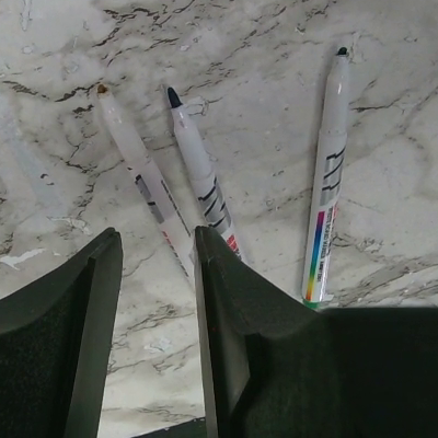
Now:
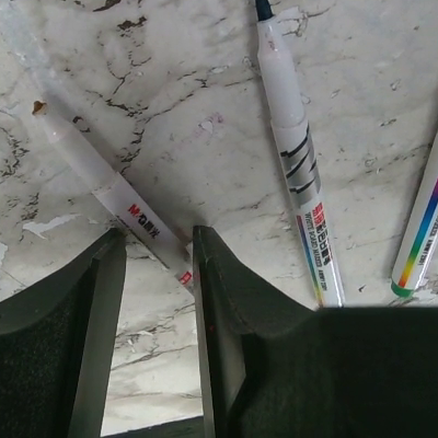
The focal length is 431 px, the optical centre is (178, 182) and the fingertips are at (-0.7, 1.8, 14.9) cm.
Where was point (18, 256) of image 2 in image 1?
out of view
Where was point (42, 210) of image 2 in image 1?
[15, 246]
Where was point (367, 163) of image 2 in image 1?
[267, 203]
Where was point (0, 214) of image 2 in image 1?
out of view
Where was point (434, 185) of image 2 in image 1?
[317, 219]
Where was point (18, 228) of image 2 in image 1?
out of view
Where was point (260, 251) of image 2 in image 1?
[192, 275]
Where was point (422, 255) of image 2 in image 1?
[318, 274]
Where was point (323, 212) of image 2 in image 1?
[236, 242]
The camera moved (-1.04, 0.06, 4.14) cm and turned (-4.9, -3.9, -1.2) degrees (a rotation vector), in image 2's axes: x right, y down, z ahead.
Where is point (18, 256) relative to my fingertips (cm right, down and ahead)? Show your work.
Match in image 1: out of view, so can't triangulate
Estimated depth: about 15.3 cm
Right of the camera = (x - centre x) * depth / focal length = (18 - 178) * 15.3 / 431 = -5.7 cm
Down from the camera = (y - centre y) * depth / focal length = (256 - 182) * 15.3 / 431 = 2.6 cm
From the fingertips = (right, down, depth) - fingertips = (-5.7, 2.6, 15.3) - (-0.7, 1.8, 14.9) = (-5.0, 0.8, 0.4) cm
Would the fingertips close on that exact spot? no
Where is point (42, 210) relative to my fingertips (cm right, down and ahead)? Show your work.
Match in image 1: (15, 246)
Lens distortion: small
Corrected for the turn = (15, 246) rotated by (4.9, 3.9, 1.2) degrees = (48, 205)
Parallax in x = 48 - 42 = 6 px, too small to triangulate
Estimated depth: about 14.0 cm
Right of the camera = (x - centre x) * depth / focal length = (42 - 178) * 14.0 / 431 = -4.4 cm
Down from the camera = (y - centre y) * depth / focal length = (210 - 182) * 14.0 / 431 = 0.9 cm
From the fingertips = (right, down, depth) - fingertips = (-4.4, 0.9, 14.0) - (-0.7, 1.8, 14.9) = (-3.7, -0.9, -0.9) cm
Would the fingertips close on that exact spot? maybe
